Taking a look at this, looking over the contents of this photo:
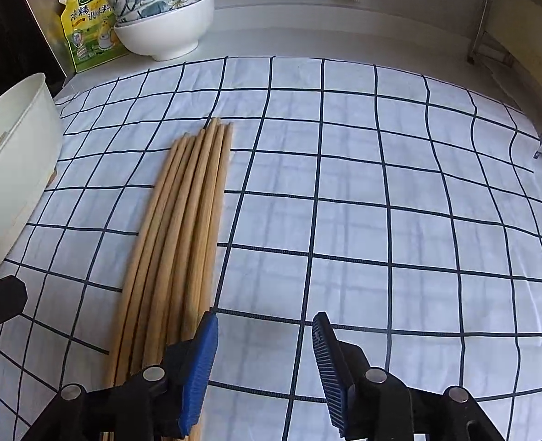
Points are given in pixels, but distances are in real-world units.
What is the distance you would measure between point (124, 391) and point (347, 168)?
0.589 ft

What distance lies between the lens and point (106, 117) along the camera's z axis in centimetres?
25.2

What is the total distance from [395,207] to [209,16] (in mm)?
316

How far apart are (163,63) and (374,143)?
0.965 feet

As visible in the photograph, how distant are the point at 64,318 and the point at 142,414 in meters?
0.138

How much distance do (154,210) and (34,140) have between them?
14.3 cm

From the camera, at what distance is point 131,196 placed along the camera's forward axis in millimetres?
189

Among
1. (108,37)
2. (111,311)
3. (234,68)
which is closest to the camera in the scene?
(111,311)

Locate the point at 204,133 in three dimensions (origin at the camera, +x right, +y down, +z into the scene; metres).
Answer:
(-0.052, -0.071, 0.215)

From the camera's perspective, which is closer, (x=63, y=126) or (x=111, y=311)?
(x=111, y=311)

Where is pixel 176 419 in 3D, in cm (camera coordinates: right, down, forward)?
(-2.5, 5.2, 5.8)

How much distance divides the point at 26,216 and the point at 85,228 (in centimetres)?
7.8

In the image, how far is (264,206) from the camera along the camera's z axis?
0.176m

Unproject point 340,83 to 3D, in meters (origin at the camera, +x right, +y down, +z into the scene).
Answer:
(0.061, -0.122, 0.223)

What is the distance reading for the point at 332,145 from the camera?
20.2 centimetres

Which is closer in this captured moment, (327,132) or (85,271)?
(85,271)

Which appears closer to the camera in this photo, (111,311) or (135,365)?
(135,365)

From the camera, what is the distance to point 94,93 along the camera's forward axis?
27.6 cm

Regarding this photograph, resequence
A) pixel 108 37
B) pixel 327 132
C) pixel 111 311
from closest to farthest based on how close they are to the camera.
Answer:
pixel 111 311 → pixel 327 132 → pixel 108 37

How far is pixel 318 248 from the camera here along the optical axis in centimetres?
15.8

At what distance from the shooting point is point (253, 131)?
215 mm

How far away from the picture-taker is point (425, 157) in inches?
7.56

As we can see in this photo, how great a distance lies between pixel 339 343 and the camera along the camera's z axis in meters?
0.091
